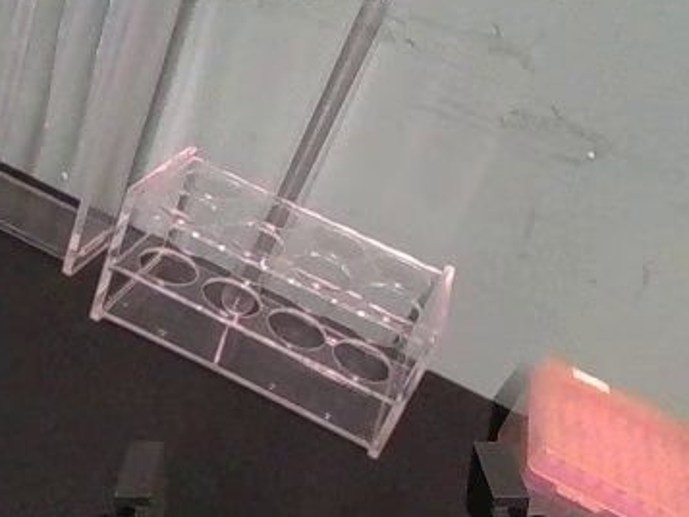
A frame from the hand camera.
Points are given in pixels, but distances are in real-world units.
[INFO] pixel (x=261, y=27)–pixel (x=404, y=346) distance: 19 cm
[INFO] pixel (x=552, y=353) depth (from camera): 42 cm
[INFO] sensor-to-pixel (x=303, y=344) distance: 40 cm
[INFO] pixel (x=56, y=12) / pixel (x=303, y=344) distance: 22 cm
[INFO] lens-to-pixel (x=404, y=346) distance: 42 cm
